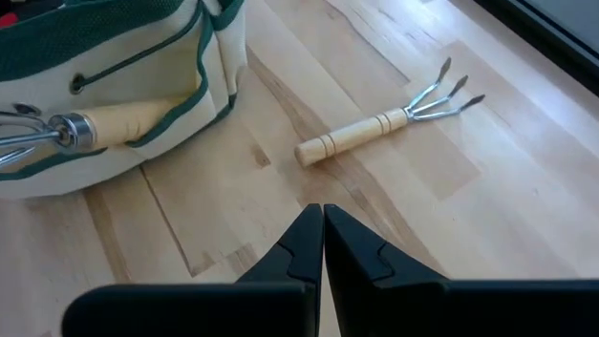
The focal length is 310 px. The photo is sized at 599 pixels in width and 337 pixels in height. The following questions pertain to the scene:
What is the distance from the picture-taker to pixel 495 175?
0.764 ft

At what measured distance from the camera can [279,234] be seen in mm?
214

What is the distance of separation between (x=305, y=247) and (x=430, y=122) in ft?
0.708

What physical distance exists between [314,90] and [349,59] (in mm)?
47

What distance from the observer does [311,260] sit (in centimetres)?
6.6

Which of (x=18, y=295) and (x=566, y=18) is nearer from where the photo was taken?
(x=18, y=295)

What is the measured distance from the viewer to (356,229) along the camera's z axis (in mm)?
83

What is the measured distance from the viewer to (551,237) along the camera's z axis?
8.39 inches

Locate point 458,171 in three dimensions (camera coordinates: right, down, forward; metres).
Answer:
(0.120, 0.002, 0.234)

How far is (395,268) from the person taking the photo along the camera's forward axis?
6.2 centimetres

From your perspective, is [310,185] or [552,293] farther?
[310,185]

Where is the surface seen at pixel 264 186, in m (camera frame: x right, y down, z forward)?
(-0.026, 0.013, 0.229)

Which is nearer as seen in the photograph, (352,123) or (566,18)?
(352,123)

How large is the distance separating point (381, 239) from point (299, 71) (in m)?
0.225

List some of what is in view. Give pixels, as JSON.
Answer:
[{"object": "wooden-handled fork", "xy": [108, 123]}]

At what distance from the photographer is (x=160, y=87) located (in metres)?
0.175

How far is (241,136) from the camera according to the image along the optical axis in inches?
9.73
